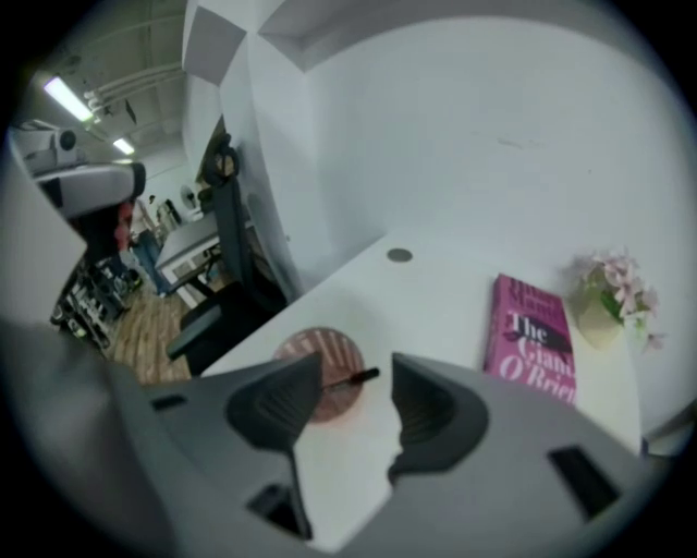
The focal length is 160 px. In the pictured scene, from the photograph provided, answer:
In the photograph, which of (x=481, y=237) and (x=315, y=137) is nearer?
(x=481, y=237)

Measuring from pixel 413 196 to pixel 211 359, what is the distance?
87.3cm

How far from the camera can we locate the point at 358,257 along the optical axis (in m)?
0.424

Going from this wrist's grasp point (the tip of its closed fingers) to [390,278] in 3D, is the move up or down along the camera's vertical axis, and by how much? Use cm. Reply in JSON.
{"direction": "up", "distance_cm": 4.5}

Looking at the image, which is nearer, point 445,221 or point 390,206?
point 445,221

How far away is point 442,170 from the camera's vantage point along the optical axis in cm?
30.8

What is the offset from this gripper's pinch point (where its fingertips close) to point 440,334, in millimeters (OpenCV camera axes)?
(150, 43, 132)

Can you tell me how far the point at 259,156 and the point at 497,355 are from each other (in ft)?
2.370

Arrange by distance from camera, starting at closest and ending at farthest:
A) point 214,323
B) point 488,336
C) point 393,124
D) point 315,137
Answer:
point 488,336, point 393,124, point 214,323, point 315,137

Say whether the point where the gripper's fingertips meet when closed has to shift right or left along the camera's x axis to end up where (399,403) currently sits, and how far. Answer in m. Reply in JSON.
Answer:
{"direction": "right", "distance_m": 0.036}

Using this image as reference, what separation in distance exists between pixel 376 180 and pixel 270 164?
33.0 centimetres

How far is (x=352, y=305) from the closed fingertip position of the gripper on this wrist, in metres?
0.196

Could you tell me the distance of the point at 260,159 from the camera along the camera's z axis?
413mm

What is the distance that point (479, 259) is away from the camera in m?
0.356

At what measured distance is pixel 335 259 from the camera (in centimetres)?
79.7

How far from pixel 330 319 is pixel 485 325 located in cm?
27.5

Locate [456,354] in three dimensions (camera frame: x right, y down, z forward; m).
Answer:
(0.157, 0.120, 0.208)

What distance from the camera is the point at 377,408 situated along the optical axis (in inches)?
6.76

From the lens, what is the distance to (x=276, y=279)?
1027 mm

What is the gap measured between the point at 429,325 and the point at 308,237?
1.812ft

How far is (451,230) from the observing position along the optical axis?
14.68 inches

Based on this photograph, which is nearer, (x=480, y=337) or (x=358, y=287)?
(x=480, y=337)

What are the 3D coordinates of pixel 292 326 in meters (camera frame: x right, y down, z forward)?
(-0.106, 0.092, 0.273)

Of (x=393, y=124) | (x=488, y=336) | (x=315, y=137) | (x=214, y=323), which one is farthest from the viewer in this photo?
(x=315, y=137)

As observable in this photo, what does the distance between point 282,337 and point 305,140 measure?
609 mm

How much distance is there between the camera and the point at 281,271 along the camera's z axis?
2.738 feet

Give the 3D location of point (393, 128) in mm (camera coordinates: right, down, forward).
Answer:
(101, -358, 315)
